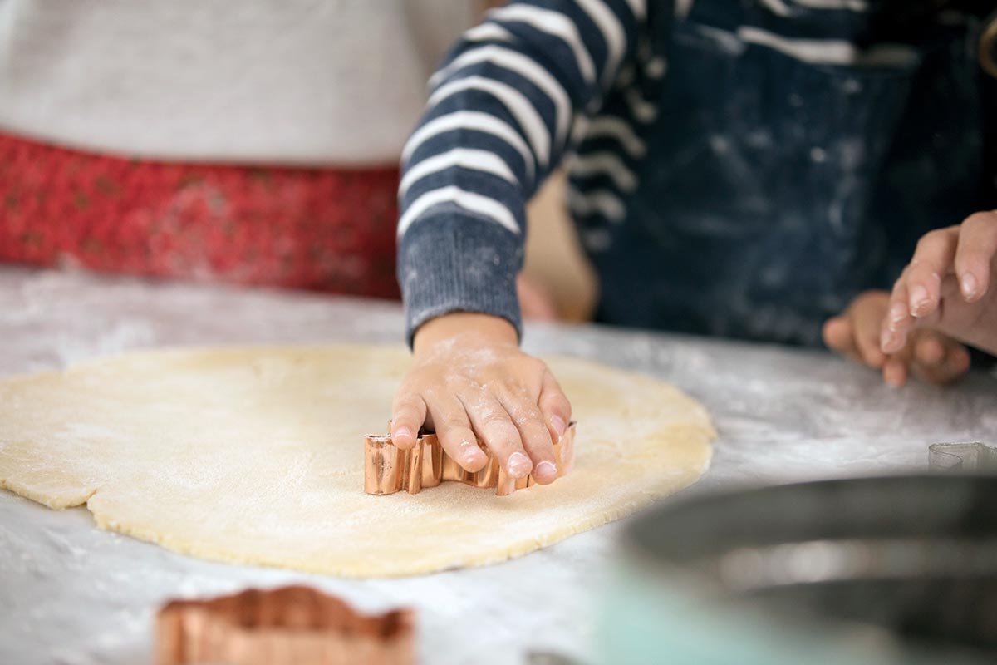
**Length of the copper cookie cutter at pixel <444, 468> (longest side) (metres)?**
0.090 m.

